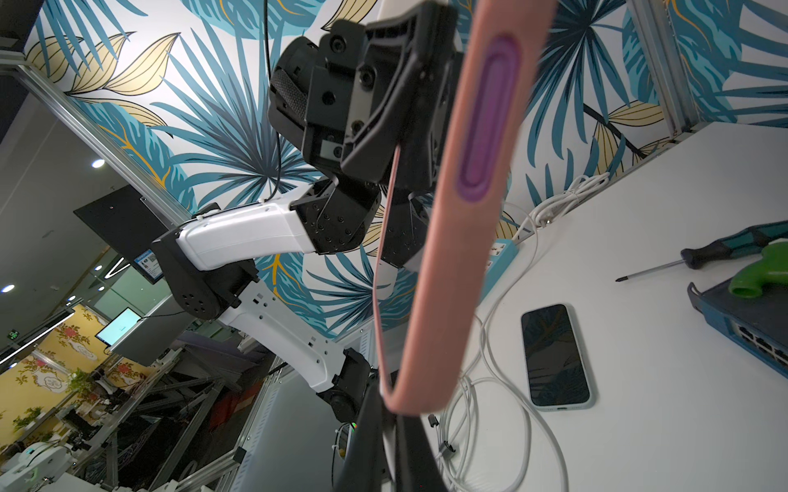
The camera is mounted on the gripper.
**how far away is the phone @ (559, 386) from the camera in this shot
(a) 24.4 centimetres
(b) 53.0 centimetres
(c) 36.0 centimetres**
(c) 36.0 centimetres

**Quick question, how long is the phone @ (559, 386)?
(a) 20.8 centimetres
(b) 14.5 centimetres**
(b) 14.5 centimetres

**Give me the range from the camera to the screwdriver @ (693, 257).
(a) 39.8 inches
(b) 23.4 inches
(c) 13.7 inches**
(c) 13.7 inches

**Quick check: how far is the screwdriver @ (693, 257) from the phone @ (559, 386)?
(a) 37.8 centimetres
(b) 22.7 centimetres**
(b) 22.7 centimetres

